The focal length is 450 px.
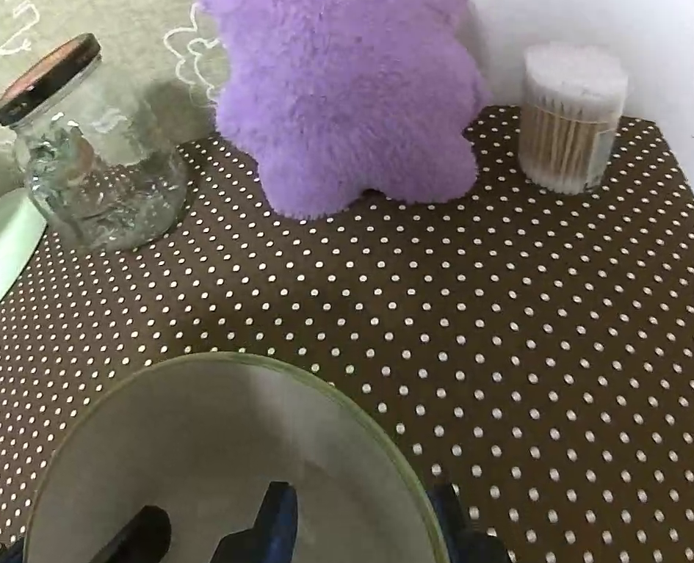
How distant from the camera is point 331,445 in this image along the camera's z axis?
0.110 metres

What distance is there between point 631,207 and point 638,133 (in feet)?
0.284

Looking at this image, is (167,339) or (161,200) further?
(161,200)

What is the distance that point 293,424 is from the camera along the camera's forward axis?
0.116 metres

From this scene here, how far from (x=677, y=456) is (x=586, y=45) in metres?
0.263

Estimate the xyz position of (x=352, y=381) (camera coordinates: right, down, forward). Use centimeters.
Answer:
(0.2, 4.3, 19.4)

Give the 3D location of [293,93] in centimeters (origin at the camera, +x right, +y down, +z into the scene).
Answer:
(-2.5, -8.9, 19.8)

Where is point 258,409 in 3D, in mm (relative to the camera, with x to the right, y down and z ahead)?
(-24, 34, 119)

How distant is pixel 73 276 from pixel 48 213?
84mm

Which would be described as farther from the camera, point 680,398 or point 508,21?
point 508,21

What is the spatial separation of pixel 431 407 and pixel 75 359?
21.4 cm

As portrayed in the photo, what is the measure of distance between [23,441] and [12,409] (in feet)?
0.103

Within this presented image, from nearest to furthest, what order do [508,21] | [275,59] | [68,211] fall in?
[275,59] < [68,211] < [508,21]

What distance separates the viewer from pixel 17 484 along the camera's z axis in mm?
199

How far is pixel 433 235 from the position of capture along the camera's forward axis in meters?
0.233

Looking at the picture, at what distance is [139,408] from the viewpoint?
0.121 metres

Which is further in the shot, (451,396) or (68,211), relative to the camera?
(68,211)

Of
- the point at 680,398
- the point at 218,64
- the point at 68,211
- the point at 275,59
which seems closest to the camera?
the point at 680,398

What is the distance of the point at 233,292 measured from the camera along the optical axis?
0.239 m

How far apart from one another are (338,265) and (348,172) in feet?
0.157

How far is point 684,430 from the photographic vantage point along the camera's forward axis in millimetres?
148

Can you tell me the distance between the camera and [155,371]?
11.7cm

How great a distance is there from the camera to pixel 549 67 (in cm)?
19.7
